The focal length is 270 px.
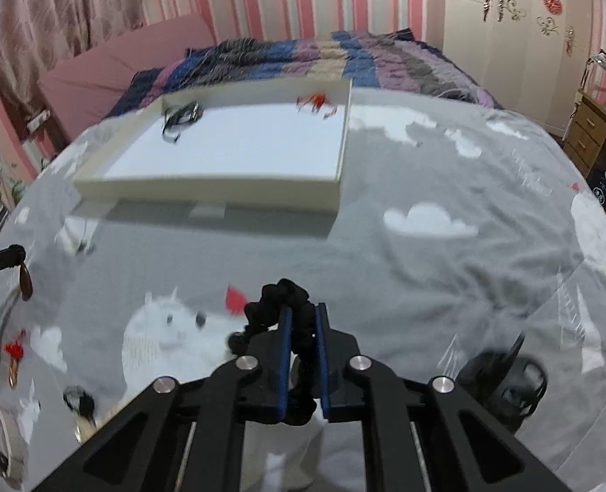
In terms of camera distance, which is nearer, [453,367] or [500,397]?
[500,397]

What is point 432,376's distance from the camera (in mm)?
131

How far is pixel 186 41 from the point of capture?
182.2 centimetres

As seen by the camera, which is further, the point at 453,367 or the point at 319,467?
the point at 453,367

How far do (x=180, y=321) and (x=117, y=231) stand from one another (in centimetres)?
13.8

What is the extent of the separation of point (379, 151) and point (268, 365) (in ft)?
0.82

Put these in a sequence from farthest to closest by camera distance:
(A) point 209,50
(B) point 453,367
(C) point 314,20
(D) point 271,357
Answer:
(C) point 314,20
(A) point 209,50
(B) point 453,367
(D) point 271,357

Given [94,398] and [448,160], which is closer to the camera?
[94,398]

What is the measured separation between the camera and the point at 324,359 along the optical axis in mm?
78

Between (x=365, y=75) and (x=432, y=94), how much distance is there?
0.33 metres

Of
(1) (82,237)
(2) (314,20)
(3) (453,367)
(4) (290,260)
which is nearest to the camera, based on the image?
(3) (453,367)

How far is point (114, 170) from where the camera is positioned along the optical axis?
0.30 metres

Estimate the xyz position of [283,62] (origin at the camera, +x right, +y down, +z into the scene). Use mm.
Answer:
(-112, -1037, 1277)

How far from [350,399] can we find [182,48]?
2.75m

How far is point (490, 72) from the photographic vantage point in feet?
4.91

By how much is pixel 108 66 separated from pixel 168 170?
181.5cm

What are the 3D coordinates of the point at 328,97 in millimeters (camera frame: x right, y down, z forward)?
(37, -212, 344)

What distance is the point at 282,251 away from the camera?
0.645ft

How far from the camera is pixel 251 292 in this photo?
0.18 meters

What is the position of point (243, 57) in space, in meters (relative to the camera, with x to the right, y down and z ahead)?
(-0.367, -1.167, 1.349)

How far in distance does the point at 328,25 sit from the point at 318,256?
2.83 metres

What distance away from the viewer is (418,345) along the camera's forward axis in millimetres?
145

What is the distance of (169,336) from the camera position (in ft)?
0.52
